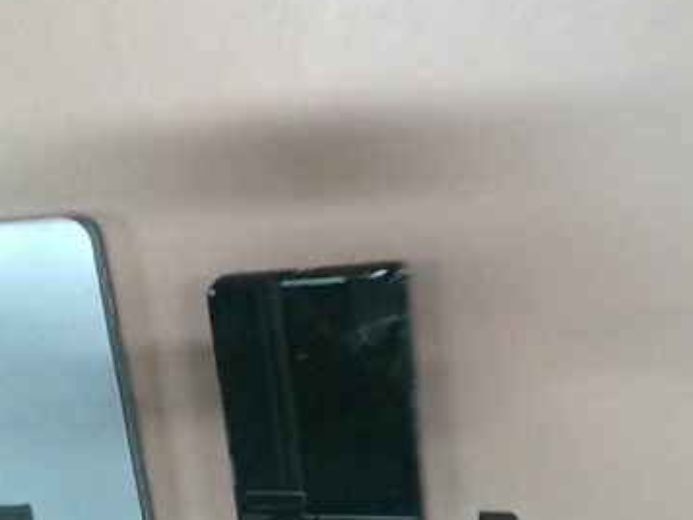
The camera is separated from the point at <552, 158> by 25.5cm.
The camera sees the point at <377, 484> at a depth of 27.9cm.
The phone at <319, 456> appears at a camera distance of 27.7cm.
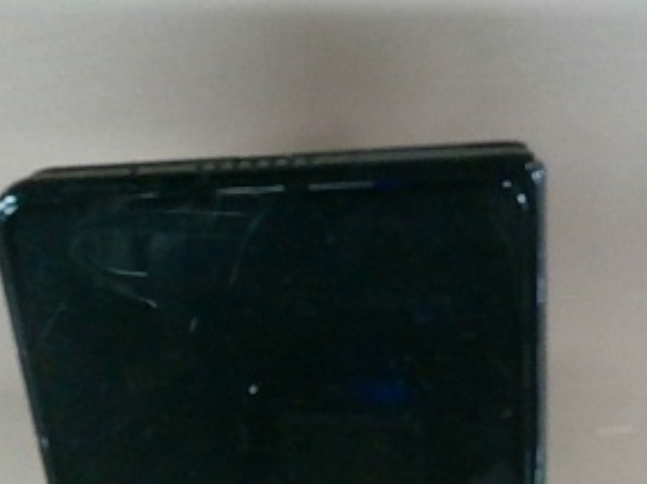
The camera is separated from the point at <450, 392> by 11.6cm.
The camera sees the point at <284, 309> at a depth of 11.5cm.
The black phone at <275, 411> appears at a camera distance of 12.0cm.
